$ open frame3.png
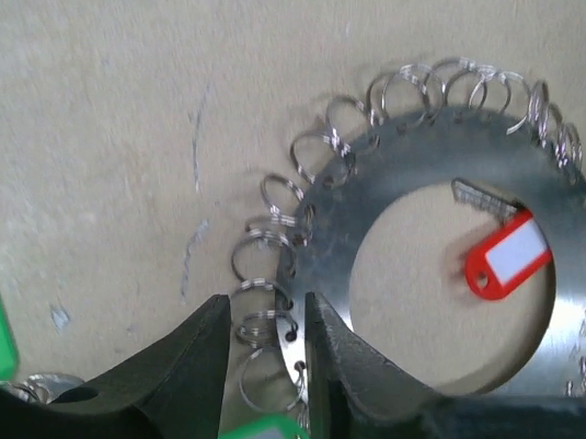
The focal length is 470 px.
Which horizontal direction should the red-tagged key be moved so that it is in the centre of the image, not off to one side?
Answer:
Left.
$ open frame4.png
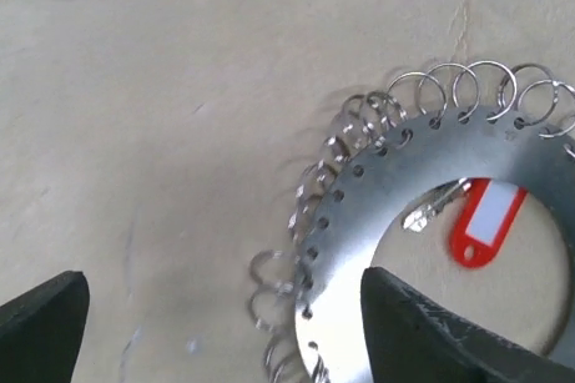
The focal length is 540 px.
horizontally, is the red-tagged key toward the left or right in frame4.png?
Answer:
Right.
